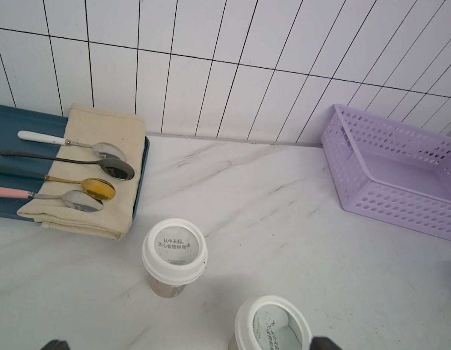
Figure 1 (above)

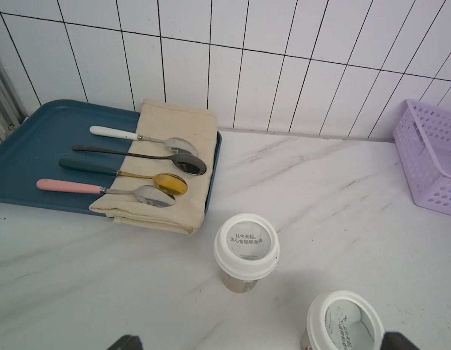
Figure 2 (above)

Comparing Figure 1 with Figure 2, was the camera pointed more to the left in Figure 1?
No.
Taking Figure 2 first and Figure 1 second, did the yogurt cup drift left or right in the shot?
Left.
